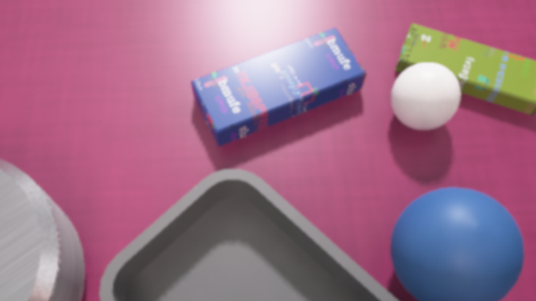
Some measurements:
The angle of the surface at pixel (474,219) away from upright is 81°.
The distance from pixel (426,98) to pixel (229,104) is 7.8 centimetres.
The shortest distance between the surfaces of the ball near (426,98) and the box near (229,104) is 1.2 centimetres.
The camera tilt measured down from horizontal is 62°.
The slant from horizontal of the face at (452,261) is 36°.
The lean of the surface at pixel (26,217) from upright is 90°.
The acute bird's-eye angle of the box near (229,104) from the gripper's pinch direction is 26°.
